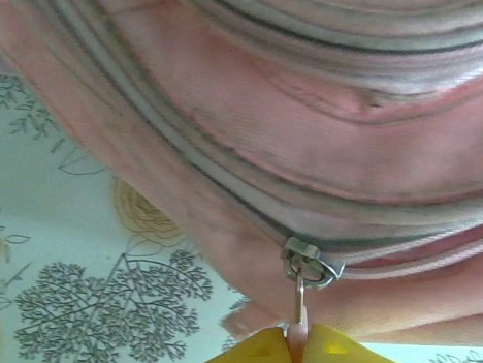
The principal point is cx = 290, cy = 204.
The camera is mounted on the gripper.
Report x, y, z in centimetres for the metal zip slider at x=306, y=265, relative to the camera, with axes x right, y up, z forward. (0.4, -1.7, 11.4)
